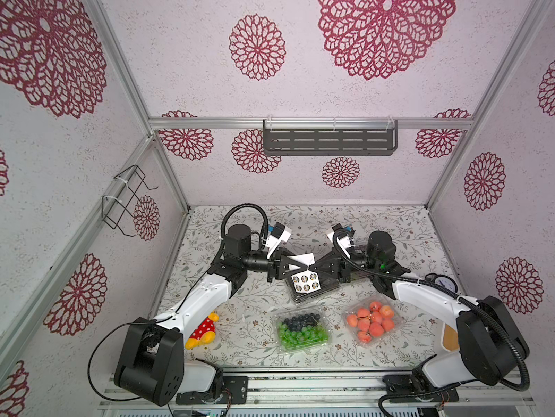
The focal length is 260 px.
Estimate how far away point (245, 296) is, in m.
0.95
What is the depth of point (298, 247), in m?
1.09
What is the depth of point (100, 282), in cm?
74.6
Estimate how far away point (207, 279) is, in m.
0.58
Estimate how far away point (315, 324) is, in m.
0.85
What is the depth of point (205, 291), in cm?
54.4
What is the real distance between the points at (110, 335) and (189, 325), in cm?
11.9
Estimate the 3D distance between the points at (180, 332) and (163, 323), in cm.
3.7
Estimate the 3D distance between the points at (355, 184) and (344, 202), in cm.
11.5
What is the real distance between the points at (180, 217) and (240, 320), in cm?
64.1
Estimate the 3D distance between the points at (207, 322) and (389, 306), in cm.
59.4
